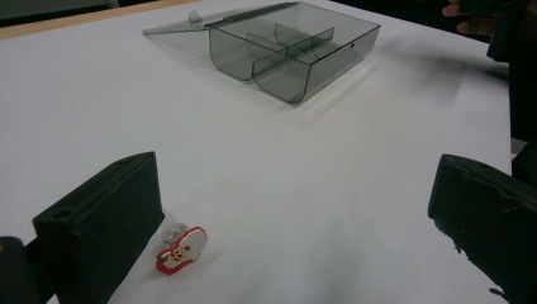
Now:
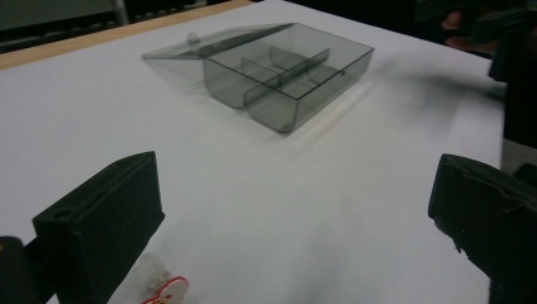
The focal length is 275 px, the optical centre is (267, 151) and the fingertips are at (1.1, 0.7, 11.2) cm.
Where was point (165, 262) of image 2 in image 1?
[180, 219]
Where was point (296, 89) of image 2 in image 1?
[306, 59]
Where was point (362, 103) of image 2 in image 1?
[370, 78]
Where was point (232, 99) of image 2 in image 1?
[239, 72]
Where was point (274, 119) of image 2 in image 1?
[283, 90]
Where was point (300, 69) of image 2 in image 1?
[307, 44]
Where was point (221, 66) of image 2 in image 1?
[229, 35]
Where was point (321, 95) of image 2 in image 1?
[330, 67]
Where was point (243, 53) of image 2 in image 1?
[249, 28]
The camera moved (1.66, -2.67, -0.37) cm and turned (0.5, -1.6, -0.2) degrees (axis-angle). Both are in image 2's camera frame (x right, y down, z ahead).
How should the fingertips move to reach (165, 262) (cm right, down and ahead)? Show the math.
Same point in image 1: (180, 219)
Lens distortion: small
Corrected for the turn = (180, 219) rotated by (-0.5, 1.6, 0.2) degrees = (188, 221)
Disparity in y = 221 − 262 = -41 px
Pixels from centre = 221 − 151 = 70 px
Depth = (focal length × move down − pixels from centre × move ahead) ÷ disparity = (275 × (-2.67) − 70 × (-0.37)) ÷ (-41) = (-734.25 − (-25.9)) ÷ (-41) = -708.35 ÷ (-41) = 17.3 cm
Right of the camera = (x − centre x) × depth ÷ focal length = (165 − 267) × 17.3 ÷ 275 = -6.4 cm
Down from the camera = (y − centre y) × depth ÷ focal length = (262 − 151) × 17.3 ÷ 275 = 7.0 cm
From the fingertips = (right, down, depth) − fingertips = (-6.4, 7.0, 17.3) − (1.1, 0.7, 11.2) = (-7.5, 6.3, 6.1) cm
Is that point where the fingertips would close? no
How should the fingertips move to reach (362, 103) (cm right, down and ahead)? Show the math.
Same point in image 1: (370, 78)
Lens distortion: small
Corrected for the turn = (370, 78) rotated by (-0.5, 1.6, 0.2) degrees = (379, 80)
Disparity in y = 80 − 103 = -23 px
Pixels from centre = 80 − 151 = -71 px
Depth = (focal length × move down − pixels from centre × move ahead) ÷ disparity = (275 × (-2.67) − (-71) × (-0.37)) ÷ (-23) = (-734.25 − 26.27) ÷ (-23) = -760.52 ÷ (-23) = 33.1 cm
Right of the camera = (x − centre x) × depth ÷ focal length = (362 − 267) × 33.1 ÷ 275 = 11.4 cm
Down from the camera = (y − centre y) × depth ÷ focal length = (103 − 151) × 33.1 ÷ 275 = -5.8 cm
From the fingertips = (right, down, depth) − fingertips = (11.4, -5.8, 33.1) − (1.1, 0.7, 11.2) = (10.3, -6.5, 21.9) cm
Is that point where the fingertips would close? no
